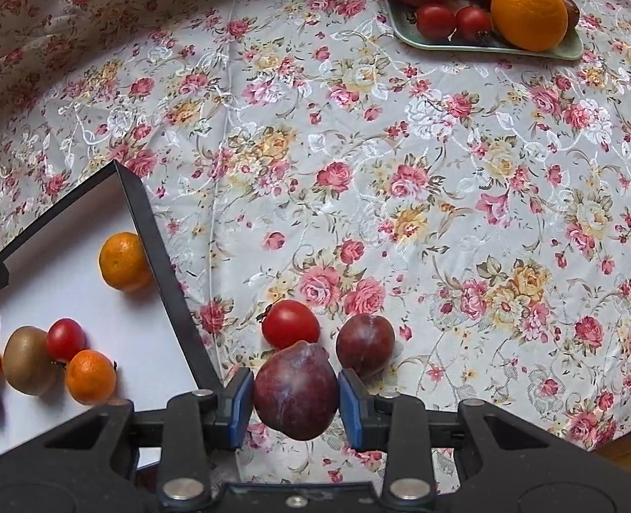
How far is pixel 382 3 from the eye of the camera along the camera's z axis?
285mm

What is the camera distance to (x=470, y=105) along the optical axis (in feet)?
0.859

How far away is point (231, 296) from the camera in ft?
0.845

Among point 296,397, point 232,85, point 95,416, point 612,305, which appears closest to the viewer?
point 95,416

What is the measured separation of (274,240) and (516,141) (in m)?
0.194

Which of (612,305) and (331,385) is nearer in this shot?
(331,385)

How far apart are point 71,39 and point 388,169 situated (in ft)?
1.164

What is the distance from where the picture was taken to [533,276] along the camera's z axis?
0.767 feet

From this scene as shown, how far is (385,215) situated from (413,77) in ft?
0.387

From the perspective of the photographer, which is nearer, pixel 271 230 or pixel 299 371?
pixel 299 371

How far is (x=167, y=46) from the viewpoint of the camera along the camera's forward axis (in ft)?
1.017

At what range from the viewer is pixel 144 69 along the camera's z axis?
0.310 metres

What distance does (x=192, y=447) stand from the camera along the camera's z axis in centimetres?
6.5

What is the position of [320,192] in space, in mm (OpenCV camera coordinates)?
(4, -44, 263)

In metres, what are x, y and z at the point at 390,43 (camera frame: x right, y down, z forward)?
(0.063, -0.176, 0.281)

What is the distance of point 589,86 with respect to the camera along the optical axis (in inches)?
9.84

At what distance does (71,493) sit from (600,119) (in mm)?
377

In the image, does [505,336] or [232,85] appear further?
[232,85]

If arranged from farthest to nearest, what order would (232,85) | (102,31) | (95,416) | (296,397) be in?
(102,31), (232,85), (296,397), (95,416)

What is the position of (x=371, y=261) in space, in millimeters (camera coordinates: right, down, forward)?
(36, 3, 250)

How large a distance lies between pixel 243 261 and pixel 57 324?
0.154 metres

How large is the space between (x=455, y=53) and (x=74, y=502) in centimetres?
34.8

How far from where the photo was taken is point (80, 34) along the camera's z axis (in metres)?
0.302
